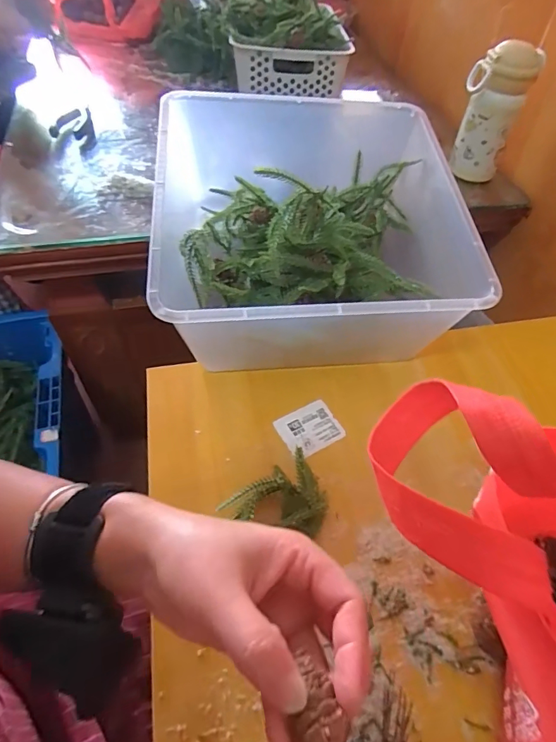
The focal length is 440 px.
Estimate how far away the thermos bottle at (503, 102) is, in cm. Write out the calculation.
Endpoints: (520, 39), (457, 178)
Real size ≈ 22.7 cm
Size in the image = sqrt((520 - 457)^2 + (178 - 39)^2) = 153 px
Distance from the camera = focal length * real size / size in the image = 440 * 22.7 / 153 = 65.3 cm
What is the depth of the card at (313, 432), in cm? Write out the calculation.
Endpoints: (284, 443), (334, 416)
Real size ≈ 5.7 cm
Size in the image = sqrt((334 - 284)^2 + (443 - 416)^2) = 57 px
Distance from the camera = focal length * real size / size in the image = 440 * 5.7 / 57 = 44.0 cm
